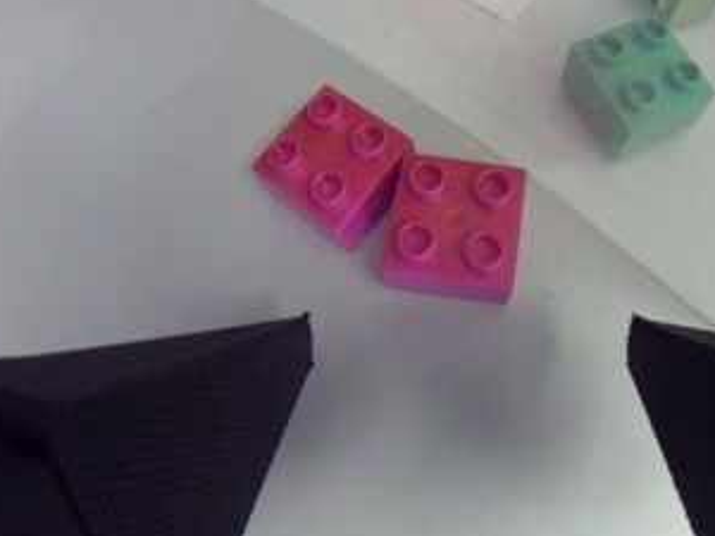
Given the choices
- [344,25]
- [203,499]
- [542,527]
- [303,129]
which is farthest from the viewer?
[344,25]

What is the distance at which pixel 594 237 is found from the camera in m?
0.139

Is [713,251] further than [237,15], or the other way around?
[237,15]

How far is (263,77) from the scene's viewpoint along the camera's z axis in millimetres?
173

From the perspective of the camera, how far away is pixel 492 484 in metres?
0.129

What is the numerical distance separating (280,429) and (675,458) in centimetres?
7.2

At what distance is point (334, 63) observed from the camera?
0.554ft

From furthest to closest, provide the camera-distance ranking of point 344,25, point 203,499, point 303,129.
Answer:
1. point 344,25
2. point 303,129
3. point 203,499

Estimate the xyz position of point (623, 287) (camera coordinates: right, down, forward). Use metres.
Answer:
(0.071, 0.007, 0.134)

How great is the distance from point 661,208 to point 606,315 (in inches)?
1.43

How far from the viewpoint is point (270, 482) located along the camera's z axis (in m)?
0.140

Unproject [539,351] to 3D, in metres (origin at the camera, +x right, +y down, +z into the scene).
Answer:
(0.047, 0.023, 0.135)

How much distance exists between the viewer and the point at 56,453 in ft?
0.151

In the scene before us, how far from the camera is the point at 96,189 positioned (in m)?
0.175

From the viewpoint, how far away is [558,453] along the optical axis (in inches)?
5.02

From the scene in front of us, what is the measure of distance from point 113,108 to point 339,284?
0.112 metres

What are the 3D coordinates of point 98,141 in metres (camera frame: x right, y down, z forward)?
(-0.097, -0.042, 0.180)

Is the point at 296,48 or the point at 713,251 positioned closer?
the point at 713,251

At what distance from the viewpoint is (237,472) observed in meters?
0.083

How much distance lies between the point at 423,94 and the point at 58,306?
0.142m

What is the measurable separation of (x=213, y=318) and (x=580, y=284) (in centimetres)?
10.3

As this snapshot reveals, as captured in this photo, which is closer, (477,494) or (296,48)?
(477,494)

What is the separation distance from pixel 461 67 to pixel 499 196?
5.4cm
